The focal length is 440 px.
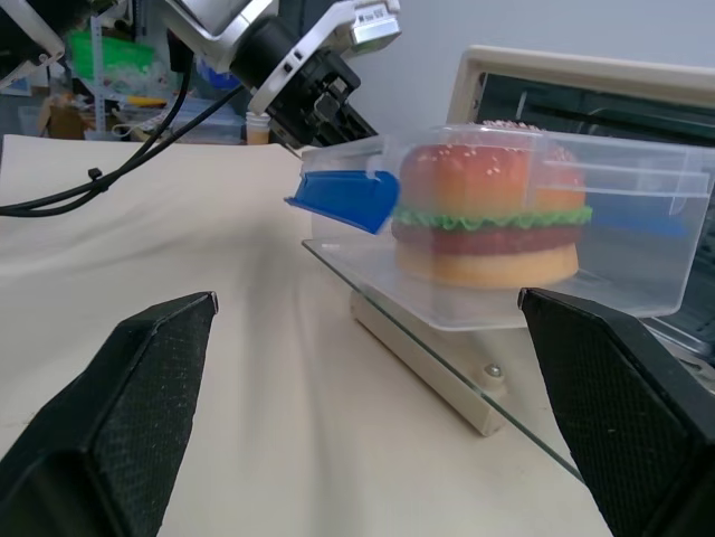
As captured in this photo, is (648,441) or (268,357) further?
(268,357)

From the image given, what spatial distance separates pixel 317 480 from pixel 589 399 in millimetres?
152

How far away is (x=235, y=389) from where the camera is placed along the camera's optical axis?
9.41 inches

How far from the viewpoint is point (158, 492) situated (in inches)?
2.76

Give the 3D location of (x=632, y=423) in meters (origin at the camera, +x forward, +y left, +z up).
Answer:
(0.064, -0.041, -0.023)

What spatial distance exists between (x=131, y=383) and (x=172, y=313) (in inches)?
0.74

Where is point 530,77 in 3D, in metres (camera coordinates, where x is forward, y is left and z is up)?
(0.309, -0.126, 0.134)

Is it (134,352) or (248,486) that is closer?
(134,352)

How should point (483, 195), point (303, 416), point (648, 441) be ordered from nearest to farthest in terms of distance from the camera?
point (648, 441)
point (483, 195)
point (303, 416)

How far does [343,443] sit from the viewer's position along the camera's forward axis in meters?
0.215

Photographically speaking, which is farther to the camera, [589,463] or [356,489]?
[356,489]

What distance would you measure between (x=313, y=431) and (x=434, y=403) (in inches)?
2.74

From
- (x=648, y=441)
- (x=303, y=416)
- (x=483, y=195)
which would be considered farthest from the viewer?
(x=303, y=416)

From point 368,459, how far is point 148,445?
0.159m

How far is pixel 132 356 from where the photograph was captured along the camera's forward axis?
0.220ft

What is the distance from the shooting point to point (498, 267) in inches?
6.73

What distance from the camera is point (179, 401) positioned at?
0.080 meters

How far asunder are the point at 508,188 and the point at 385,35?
0.201 m

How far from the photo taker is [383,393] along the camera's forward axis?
248 millimetres

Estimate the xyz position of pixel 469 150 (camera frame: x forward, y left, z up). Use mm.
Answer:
(159, -43, 42)

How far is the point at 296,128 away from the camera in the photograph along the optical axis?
30.4 centimetres

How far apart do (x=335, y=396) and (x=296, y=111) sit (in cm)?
18.7

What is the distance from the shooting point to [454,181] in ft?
0.531
